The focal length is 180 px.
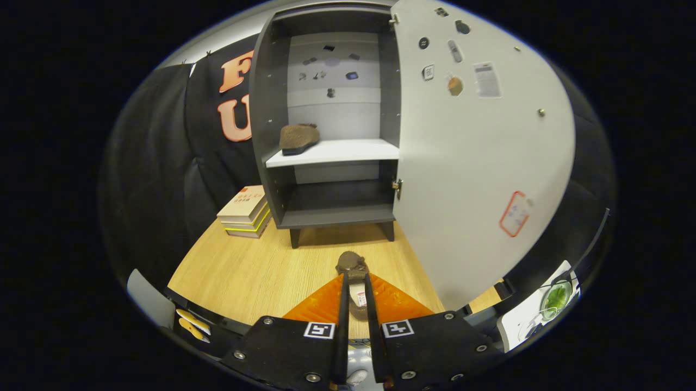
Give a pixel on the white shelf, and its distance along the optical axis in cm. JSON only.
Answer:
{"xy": [348, 151], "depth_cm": 41.8}

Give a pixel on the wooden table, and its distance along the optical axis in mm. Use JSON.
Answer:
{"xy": [244, 271], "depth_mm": 403}

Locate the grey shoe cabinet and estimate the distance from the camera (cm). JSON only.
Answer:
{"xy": [334, 217], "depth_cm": 47.1}

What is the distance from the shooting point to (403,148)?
38.0cm

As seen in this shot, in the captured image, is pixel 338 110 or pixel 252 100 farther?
pixel 338 110

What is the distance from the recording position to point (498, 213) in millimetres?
152

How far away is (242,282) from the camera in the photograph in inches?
14.47

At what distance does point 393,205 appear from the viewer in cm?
52.1

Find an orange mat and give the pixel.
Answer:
(400, 301)

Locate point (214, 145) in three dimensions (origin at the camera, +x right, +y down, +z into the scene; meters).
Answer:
(-0.752, -0.359, 0.705)

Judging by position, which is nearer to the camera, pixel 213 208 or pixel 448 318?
pixel 448 318

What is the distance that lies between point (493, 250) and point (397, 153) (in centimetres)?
32.3

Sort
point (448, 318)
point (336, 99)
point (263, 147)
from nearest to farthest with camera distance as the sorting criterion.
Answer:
point (448, 318) → point (263, 147) → point (336, 99)

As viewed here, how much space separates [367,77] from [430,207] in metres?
0.595

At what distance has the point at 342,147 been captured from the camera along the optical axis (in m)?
0.475

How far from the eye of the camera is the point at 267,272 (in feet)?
1.348

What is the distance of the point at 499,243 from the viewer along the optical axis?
14.7 cm

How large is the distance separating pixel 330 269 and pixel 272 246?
0.698ft

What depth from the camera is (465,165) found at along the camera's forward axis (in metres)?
0.201

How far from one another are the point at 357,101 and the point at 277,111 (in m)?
0.297

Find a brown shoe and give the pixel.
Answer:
[354,270]

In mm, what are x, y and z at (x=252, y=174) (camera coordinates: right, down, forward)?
(-522, -171, 811)
